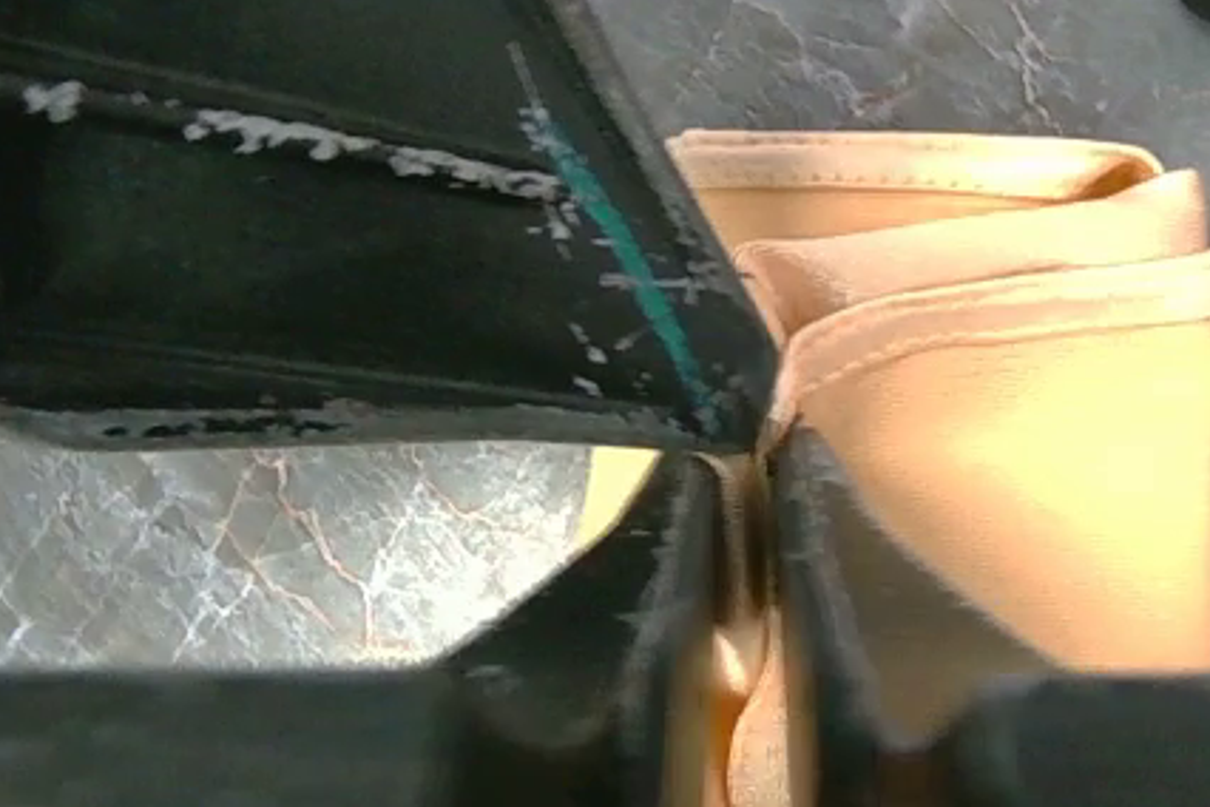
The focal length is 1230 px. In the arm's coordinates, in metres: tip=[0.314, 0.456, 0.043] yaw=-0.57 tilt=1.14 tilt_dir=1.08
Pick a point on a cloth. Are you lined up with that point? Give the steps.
Cloth: at (981, 274)
Where the gripper would land if lowered vertically: (747, 452)
Offset right in the picture: about 0.030 m
Offset up in the picture: about 0.024 m
Picture right, in the arm's axes = (cos(yaw), sin(yaw)) = (cos(-0.57), sin(-0.57)) = (0.842, -0.540)
Picture up, in the arm's axes = (-sin(yaw), cos(yaw)) = (0.540, 0.842)
Move = offset right * picture right + offset up * picture up = 0.030 * (0.842, -0.540) + 0.024 * (0.540, 0.842) = (0.038, 0.004) m
New position = tip + move = (0.314, 0.456) + (0.038, 0.004) = (0.352, 0.460) m
Distance to move = sqrt(0.038^2 + 0.004^2) = 0.038 m
Lined up (within 0.02 m)? 0.038 >= 0.02, so no
